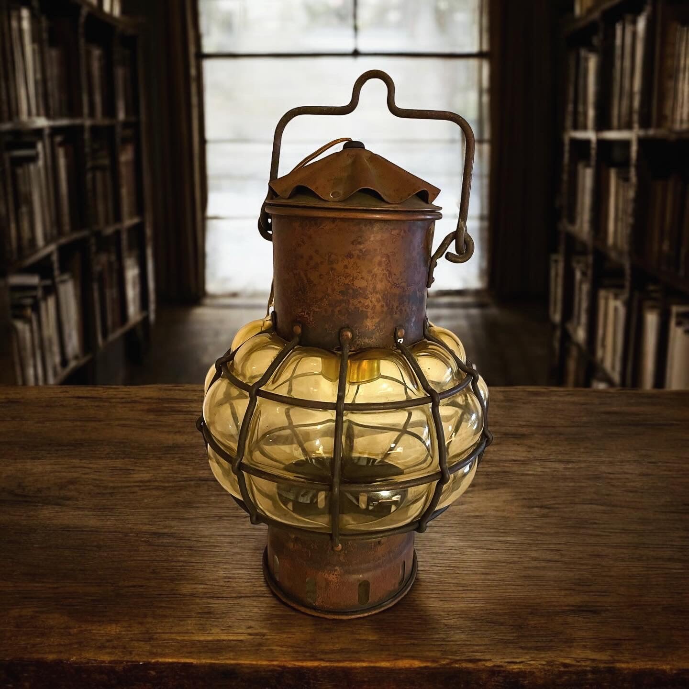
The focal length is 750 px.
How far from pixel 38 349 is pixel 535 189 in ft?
11.5

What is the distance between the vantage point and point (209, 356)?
4031 millimetres

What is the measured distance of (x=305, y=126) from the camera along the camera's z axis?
4.93 m

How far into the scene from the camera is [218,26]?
483 cm

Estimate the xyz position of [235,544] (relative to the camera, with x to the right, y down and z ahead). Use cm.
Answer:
(-10, 19, 70)

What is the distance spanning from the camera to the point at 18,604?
0.60m

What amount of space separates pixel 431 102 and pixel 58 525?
4.61 meters

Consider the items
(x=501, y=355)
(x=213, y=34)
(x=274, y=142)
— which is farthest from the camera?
(x=213, y=34)

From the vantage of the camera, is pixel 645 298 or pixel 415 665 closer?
pixel 415 665

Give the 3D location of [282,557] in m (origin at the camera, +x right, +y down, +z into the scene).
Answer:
(-0.05, 0.18, 0.62)

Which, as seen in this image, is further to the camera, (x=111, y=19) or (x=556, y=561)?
(x=111, y=19)

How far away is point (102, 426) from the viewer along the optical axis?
0.96 m

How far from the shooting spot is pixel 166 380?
12.3 feet

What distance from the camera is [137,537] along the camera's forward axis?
2.31 ft

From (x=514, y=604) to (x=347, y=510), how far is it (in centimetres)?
16

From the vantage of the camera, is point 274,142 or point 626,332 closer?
point 274,142

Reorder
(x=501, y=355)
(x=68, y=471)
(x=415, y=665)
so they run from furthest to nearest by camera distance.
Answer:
(x=501, y=355), (x=68, y=471), (x=415, y=665)

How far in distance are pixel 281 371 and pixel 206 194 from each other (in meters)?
4.67

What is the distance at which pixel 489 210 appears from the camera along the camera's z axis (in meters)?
4.96

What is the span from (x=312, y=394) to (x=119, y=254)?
335 cm

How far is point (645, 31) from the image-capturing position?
2.26 meters

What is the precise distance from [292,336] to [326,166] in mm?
137

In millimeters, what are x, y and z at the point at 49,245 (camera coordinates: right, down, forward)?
(-1061, -357, 2680)
